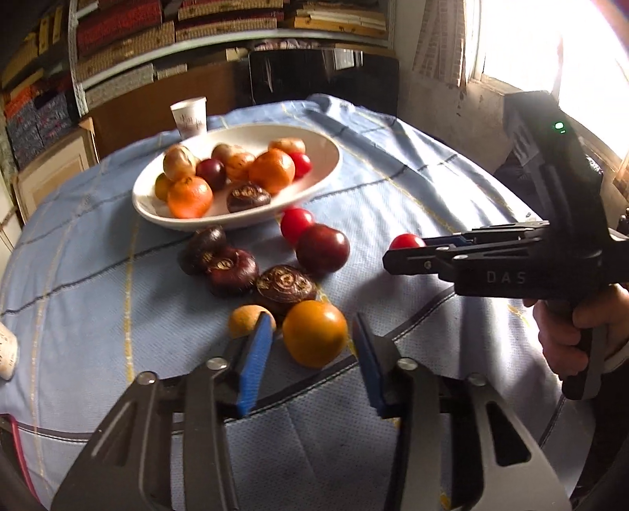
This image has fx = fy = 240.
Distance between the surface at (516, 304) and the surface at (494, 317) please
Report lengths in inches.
1.5in.
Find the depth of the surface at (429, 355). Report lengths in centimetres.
13.9cm.
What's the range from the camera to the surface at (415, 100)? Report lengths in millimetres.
1253mm.
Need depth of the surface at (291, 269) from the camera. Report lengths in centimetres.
16.6cm.
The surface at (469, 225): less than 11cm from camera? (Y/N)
N.
